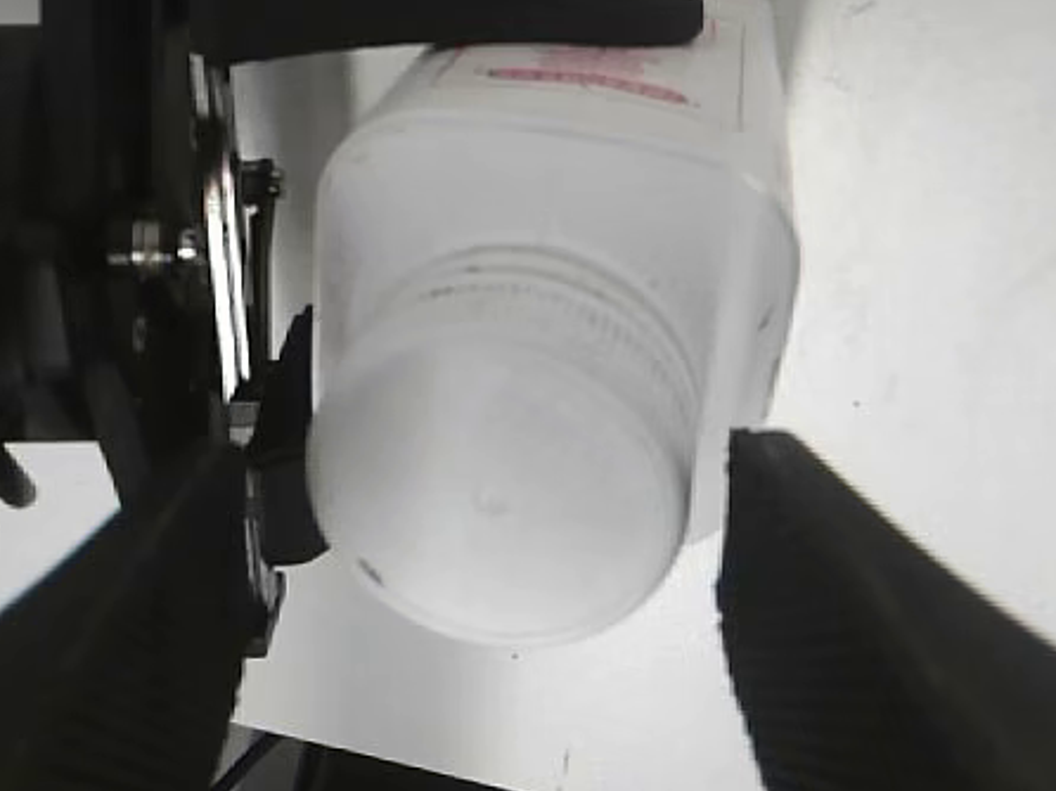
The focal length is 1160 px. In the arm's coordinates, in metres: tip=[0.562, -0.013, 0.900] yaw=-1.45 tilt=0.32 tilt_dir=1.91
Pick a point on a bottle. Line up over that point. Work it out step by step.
Bottle: pixel (557, 245)
Going straight down, the gripper lands at: (486, 523)
Offset right in the picture: about 0.001 m
Offset up in the picture: about 0.022 m
Picture right, in the arm's axes = (cos(yaw), sin(yaw)) = (cos(-1.45), sin(-1.45)) = (0.121, -0.993)
Picture up, in the arm's axes = (-sin(yaw), cos(yaw)) = (0.993, 0.121)
Move = offset right * picture right + offset up * picture up = 0.001 * (0.121, -0.993) + 0.022 * (0.993, 0.121) = (0.022, 0.002) m
New position = tip + move = (0.562, -0.013) + (0.022, 0.002) = (0.584, -0.011) m
Length of the move = sqrt(0.022^2 + 0.002^2) = 0.022 m
Lined up before the move (within 0.02 m)? 0.022 >= 0.02, so no
